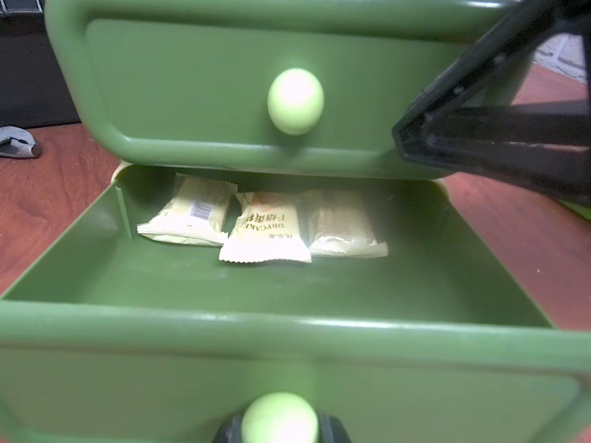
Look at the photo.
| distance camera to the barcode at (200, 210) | 198 millimetres |
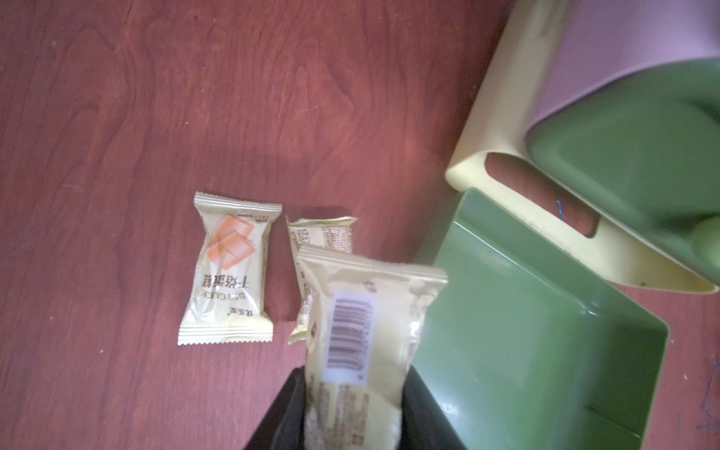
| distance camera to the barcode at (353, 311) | 74 millimetres |
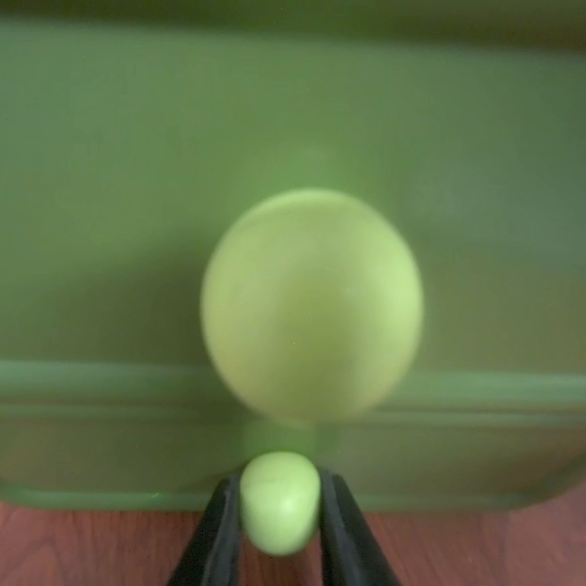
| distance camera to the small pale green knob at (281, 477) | 81 millimetres |
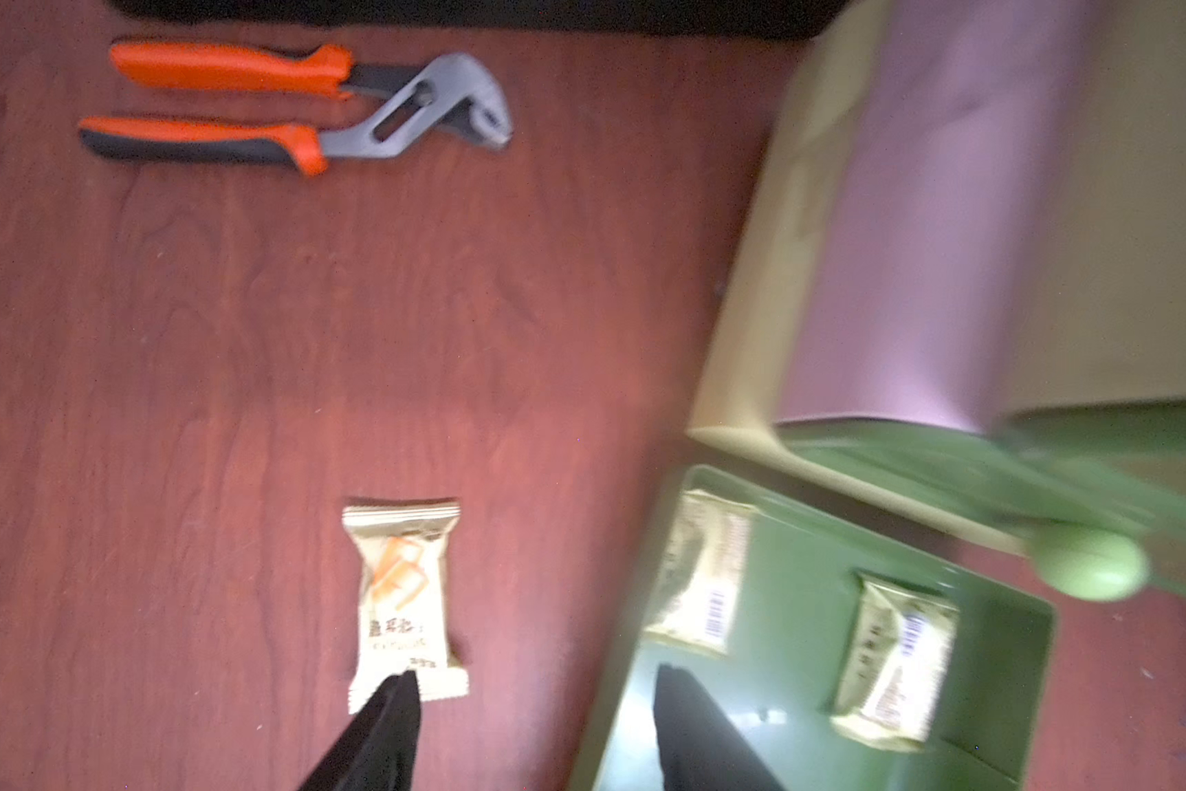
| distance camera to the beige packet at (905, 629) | 248 millimetres |
